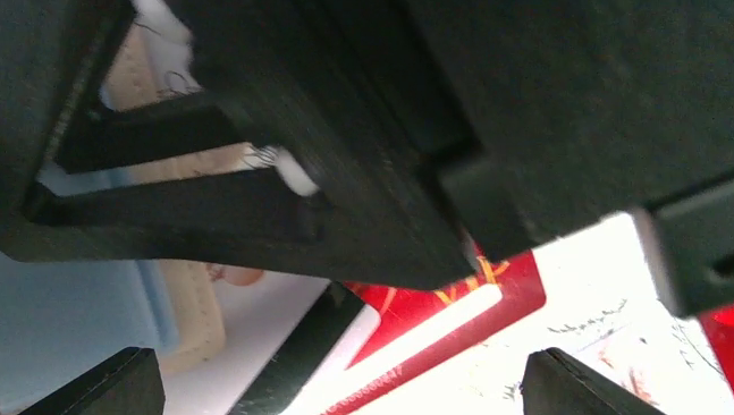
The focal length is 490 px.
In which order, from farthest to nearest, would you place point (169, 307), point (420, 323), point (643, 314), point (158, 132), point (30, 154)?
point (643, 314) → point (420, 323) → point (169, 307) → point (158, 132) → point (30, 154)

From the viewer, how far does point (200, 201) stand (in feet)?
0.241

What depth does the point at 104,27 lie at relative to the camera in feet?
0.170

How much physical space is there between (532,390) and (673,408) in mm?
121

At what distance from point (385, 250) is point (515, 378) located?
0.115 meters

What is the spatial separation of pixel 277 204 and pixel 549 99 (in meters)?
0.041

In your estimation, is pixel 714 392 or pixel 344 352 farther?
pixel 714 392

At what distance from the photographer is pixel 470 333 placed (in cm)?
15.1

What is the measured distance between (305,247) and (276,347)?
72mm

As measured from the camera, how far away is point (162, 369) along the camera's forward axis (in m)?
0.120

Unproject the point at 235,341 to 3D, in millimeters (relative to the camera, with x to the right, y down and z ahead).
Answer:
(-34, 35, 126)

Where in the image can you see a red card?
(488, 290)

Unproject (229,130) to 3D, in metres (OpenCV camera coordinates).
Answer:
(-0.029, -0.016, 0.101)

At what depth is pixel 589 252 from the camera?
0.166m

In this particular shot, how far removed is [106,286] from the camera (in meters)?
0.114

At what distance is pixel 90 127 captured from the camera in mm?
97

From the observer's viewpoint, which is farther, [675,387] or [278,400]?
[675,387]

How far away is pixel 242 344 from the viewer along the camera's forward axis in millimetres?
127
